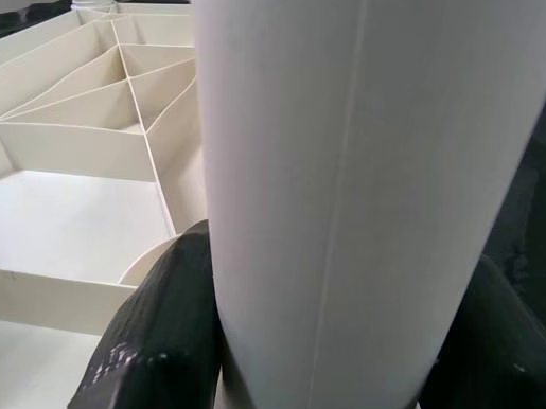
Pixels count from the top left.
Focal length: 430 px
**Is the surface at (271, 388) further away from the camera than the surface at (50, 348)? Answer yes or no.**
No

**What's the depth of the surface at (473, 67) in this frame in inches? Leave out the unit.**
1.8

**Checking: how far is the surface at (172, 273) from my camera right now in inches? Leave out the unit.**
2.6

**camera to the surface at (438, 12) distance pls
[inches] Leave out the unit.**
1.7

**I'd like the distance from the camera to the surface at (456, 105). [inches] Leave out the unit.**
1.9

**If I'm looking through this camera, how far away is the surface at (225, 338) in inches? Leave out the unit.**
2.5

